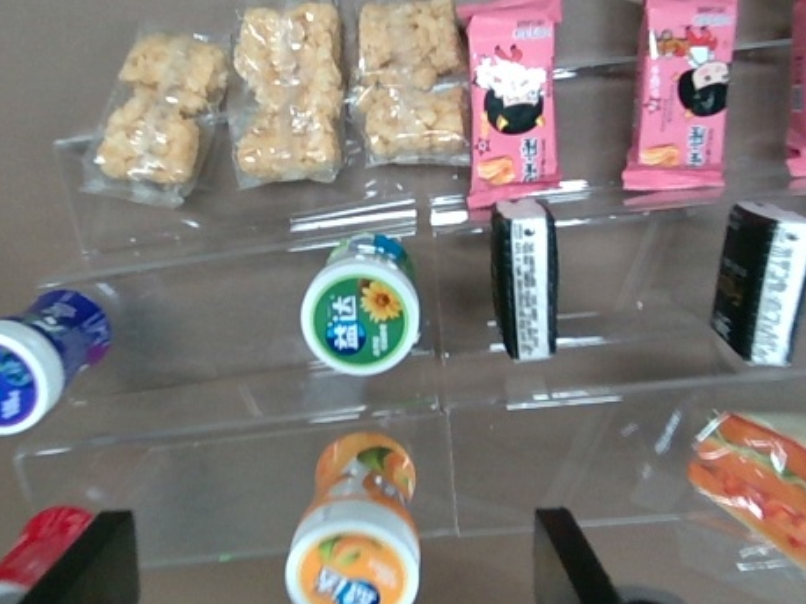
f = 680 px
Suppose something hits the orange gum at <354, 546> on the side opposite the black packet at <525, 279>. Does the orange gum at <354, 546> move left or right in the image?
Right.
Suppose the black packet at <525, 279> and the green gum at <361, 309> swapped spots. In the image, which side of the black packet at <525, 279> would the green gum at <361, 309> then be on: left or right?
Right.
